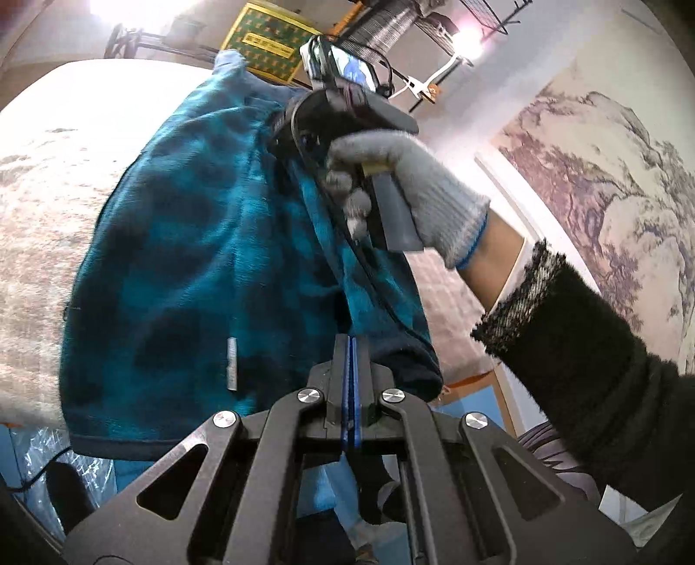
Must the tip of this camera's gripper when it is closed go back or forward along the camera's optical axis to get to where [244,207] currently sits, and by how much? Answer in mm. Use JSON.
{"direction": "forward", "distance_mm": 61}

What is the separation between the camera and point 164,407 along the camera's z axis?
103 millimetres

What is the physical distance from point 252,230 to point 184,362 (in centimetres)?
10.2

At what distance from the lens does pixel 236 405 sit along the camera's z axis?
0.402 ft

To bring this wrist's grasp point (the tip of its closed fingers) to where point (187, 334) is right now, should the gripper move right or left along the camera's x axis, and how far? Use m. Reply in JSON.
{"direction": "left", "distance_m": 0.090}

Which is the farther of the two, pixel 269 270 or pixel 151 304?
pixel 269 270

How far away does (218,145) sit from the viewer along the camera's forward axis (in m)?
0.220

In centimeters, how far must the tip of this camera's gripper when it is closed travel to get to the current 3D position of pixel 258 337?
5.5

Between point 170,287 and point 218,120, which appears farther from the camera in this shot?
point 218,120

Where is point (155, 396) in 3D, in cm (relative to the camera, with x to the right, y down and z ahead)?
(-10.2, 6.2, 10.2)

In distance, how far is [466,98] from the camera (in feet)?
4.541

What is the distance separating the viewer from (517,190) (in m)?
1.100

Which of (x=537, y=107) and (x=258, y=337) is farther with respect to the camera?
(x=537, y=107)

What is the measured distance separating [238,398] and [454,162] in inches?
66.55

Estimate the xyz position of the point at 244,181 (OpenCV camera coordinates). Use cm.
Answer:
(-9.3, -8.6, 21.4)

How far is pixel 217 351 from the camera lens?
0.433ft

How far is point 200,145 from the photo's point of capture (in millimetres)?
199

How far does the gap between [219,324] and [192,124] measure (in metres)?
0.208

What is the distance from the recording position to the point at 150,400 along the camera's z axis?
0.327 ft

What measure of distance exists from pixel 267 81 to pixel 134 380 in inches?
46.72

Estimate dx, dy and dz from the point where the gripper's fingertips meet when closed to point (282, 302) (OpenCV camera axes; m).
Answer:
(-0.043, -0.019, 0.039)

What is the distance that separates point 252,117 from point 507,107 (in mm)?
1566

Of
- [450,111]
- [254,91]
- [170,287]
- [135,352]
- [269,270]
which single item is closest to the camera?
[135,352]

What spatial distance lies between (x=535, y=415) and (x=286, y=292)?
4.380 feet

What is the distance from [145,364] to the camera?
4.19 inches

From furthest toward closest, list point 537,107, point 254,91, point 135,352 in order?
point 537,107
point 254,91
point 135,352

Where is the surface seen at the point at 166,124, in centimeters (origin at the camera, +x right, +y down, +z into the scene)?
(-19.2, -16.2, 19.7)
